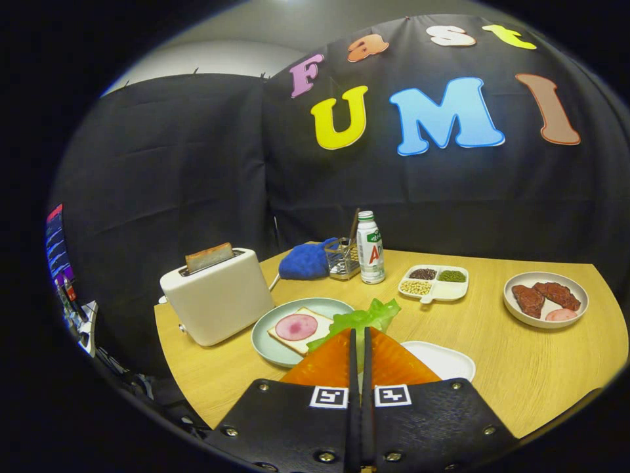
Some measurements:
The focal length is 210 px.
Prompt: Does point (226, 199) or point (510, 128) sit farther from the camera?
Response: point (226, 199)

Prompt: Does point (305, 263) or point (232, 134) sit farther from the camera?
Response: point (232, 134)

Prompt: Does point (437, 354) or point (524, 138) sit farther from the camera?
Response: point (524, 138)

Prompt: How far is point (226, 199) away from point (305, 263)? Give it in centimeters.
Response: 78.1

Prompt: Give the depth of point (362, 270) relative to the camera. Give it in centimeters.
Response: 53.7

Prompt: what's the real distance point (524, 138) to point (232, 134)
Give it in centimeters.
Response: 136.9

Prompt: Give an estimate of the distance between point (362, 270) and point (510, 128). Give it in centimeters.
Response: 64.0

